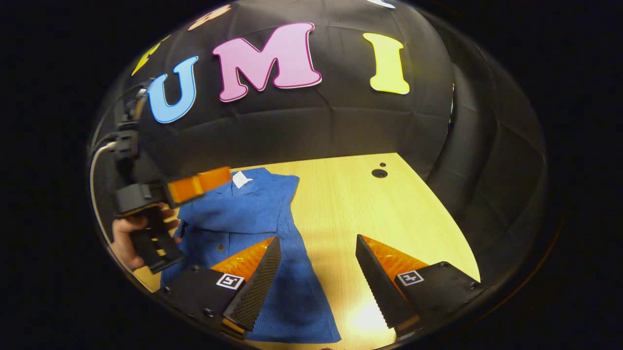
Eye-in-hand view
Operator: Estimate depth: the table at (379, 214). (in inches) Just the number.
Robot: 13.2
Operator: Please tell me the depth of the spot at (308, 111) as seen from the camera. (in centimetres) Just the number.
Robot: 46.7
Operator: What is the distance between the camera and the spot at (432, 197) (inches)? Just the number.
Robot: 13.6
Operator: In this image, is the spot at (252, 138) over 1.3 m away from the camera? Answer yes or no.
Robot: No.
